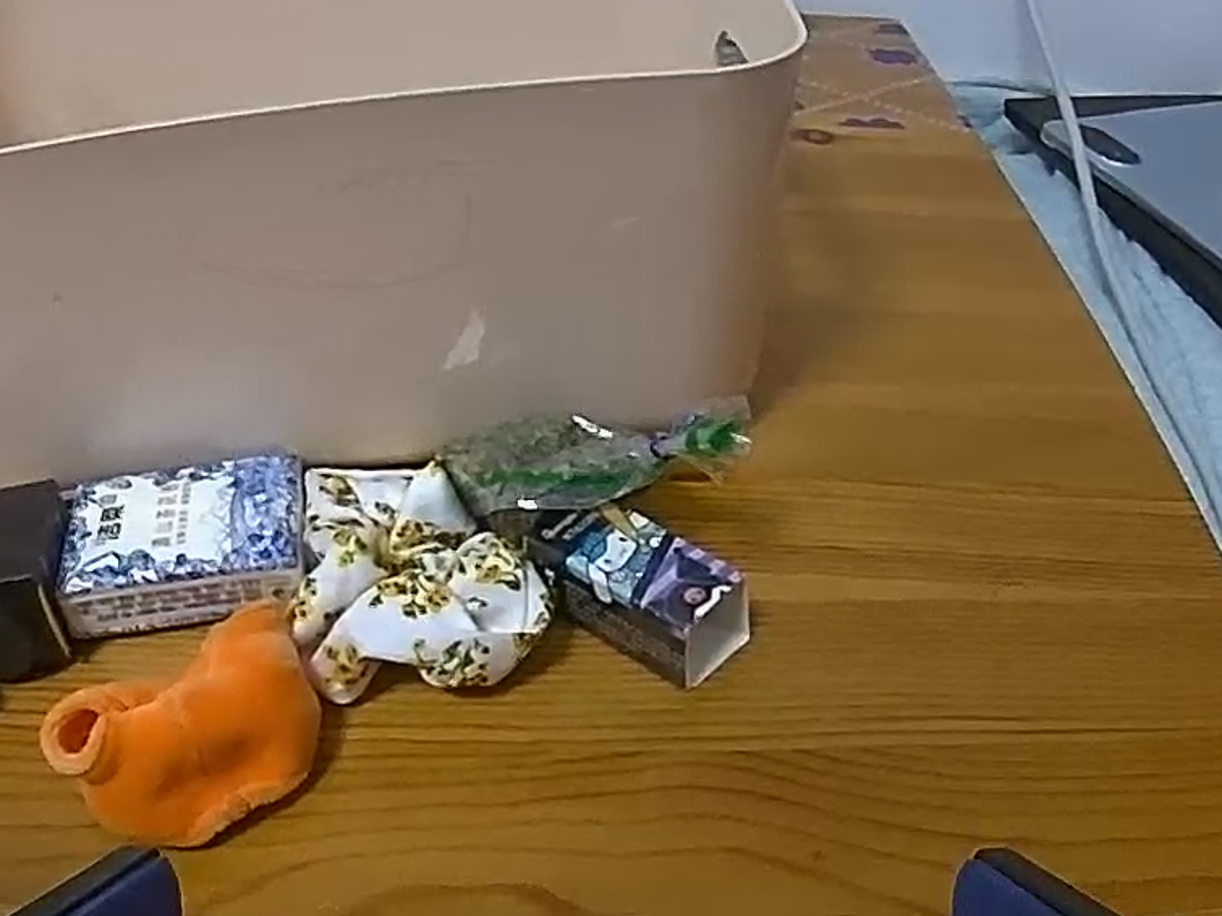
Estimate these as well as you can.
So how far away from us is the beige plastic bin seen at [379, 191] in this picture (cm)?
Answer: 27.4 cm.
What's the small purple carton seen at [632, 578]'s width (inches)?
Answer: 1.2 in.
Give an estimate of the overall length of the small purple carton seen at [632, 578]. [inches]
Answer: 2.2 in.
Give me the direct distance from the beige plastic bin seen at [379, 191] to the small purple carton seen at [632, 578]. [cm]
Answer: 10.9 cm.
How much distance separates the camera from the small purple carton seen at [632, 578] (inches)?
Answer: 11.0 in.
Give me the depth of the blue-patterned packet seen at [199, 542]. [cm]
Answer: 29.3 cm.
